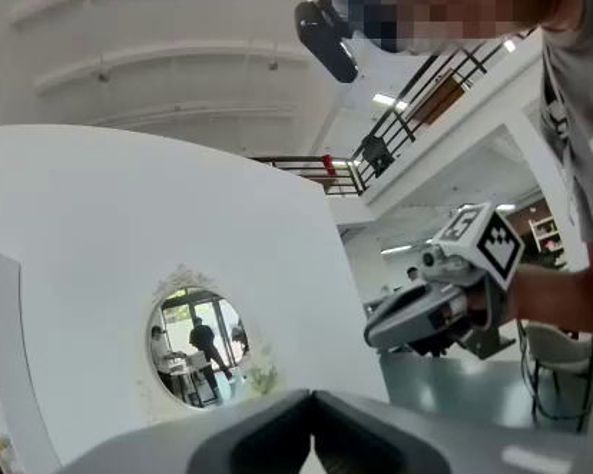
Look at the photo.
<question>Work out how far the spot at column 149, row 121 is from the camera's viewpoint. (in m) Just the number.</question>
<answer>4.71</answer>
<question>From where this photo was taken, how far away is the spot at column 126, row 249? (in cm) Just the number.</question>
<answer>97</answer>
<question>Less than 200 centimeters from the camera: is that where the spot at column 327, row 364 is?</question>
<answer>yes</answer>
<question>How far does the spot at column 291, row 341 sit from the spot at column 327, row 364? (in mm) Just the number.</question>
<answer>257</answer>
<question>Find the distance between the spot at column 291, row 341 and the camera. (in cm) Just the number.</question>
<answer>104</answer>
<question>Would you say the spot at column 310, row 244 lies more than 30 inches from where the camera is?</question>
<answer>yes</answer>
